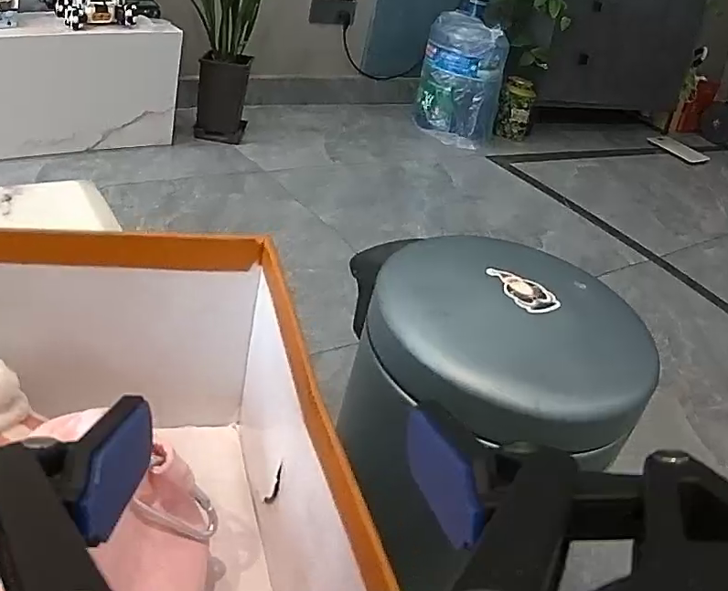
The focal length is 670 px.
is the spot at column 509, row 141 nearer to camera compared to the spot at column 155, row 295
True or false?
False
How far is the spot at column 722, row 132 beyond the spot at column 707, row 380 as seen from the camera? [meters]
1.85 metres
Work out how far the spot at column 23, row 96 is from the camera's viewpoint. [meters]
1.36 metres
